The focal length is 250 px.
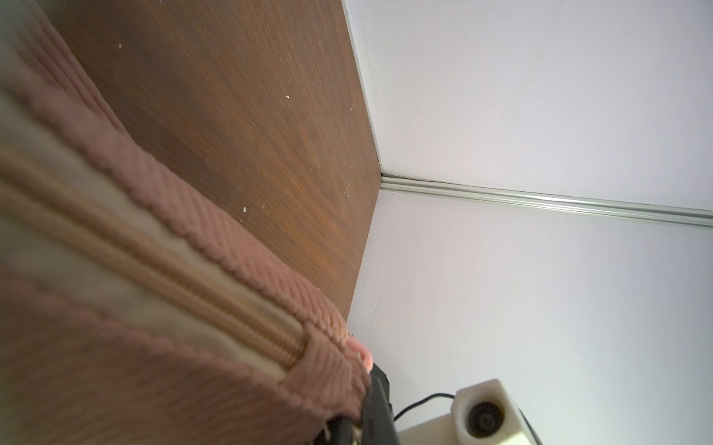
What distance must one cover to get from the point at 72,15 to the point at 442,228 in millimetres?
723

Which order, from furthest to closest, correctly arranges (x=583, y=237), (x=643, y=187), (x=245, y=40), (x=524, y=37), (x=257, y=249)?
(x=583, y=237) → (x=643, y=187) → (x=524, y=37) → (x=245, y=40) → (x=257, y=249)

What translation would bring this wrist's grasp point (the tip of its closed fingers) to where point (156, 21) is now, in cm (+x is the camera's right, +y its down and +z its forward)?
(-12.4, -17.7, 6.0)

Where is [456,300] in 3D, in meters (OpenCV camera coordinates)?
(0.262, 0.153, 0.650)

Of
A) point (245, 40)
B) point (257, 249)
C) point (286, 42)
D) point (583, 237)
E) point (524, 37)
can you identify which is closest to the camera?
point (257, 249)

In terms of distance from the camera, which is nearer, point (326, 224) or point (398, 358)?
point (326, 224)

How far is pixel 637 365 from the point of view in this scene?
522mm

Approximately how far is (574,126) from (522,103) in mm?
113

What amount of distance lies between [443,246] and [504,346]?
0.880 ft

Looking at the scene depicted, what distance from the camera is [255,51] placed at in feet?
0.78

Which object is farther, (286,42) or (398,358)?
(398,358)

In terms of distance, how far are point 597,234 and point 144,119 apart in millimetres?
873

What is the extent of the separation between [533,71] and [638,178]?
36.9 centimetres

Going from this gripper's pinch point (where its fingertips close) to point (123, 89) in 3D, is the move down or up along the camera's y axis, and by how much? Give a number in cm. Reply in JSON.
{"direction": "up", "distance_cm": 13.1}

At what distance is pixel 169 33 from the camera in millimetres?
164

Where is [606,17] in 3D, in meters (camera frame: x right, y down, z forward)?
(0.321, -0.268, 0.322)

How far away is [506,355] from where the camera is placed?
583mm

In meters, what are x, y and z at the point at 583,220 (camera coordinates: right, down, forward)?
(0.584, -0.043, 0.640)

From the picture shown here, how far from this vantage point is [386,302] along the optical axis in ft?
2.27

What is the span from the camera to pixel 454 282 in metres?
0.67

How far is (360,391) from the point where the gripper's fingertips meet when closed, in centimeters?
2.0

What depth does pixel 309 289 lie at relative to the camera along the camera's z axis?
0.07 meters

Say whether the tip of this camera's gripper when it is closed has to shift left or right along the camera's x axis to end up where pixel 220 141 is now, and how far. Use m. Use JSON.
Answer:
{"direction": "left", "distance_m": 0.117}

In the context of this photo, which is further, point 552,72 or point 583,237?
point 583,237

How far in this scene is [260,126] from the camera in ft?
0.85

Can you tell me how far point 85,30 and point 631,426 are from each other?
0.90 metres

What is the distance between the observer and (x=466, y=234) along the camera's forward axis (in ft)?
2.31
